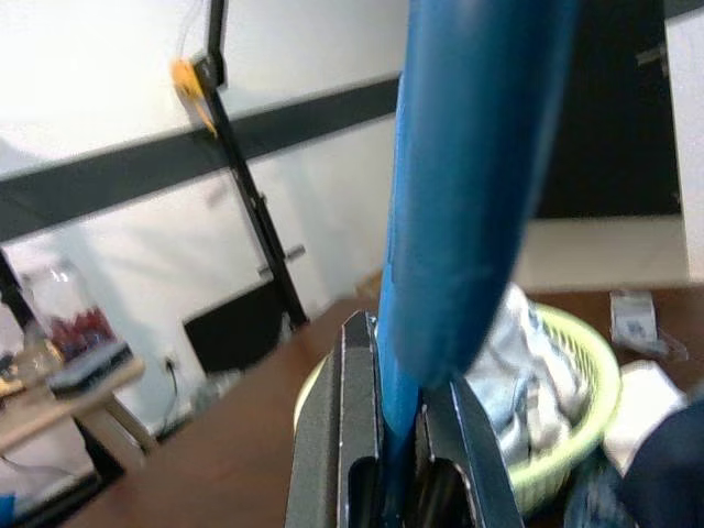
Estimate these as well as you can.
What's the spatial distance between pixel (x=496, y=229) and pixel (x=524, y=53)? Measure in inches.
0.7 in
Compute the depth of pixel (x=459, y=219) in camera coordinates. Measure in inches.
1.9 in
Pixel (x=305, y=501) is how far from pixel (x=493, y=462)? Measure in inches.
1.1 in
